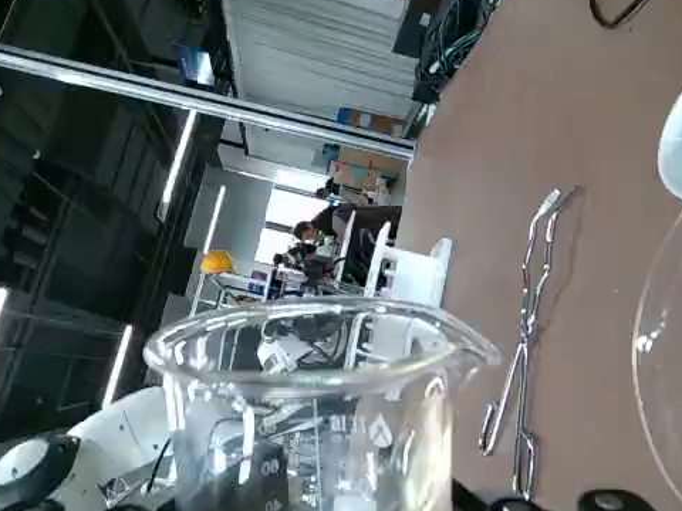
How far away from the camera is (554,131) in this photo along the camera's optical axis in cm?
47.5

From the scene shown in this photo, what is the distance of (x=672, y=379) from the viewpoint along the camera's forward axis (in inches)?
9.89

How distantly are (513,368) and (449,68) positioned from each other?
746 millimetres

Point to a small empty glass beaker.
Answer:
(318, 429)

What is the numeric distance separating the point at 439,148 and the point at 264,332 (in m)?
0.90

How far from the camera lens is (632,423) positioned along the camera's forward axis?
27.7cm

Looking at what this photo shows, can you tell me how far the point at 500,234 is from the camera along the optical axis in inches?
21.88

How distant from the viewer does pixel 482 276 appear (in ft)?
1.92

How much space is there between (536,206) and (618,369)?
208mm

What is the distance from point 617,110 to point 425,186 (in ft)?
2.24

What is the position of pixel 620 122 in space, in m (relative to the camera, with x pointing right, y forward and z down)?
(0.189, 0.361, -0.090)

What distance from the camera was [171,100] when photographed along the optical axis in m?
1.32

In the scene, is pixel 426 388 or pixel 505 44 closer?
pixel 426 388

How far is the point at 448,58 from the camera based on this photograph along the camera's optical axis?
1006mm

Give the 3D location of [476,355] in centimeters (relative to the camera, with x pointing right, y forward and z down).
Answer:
(2.9, 11.6, 2.1)

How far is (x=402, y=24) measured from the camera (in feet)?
3.99

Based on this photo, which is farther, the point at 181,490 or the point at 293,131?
the point at 293,131
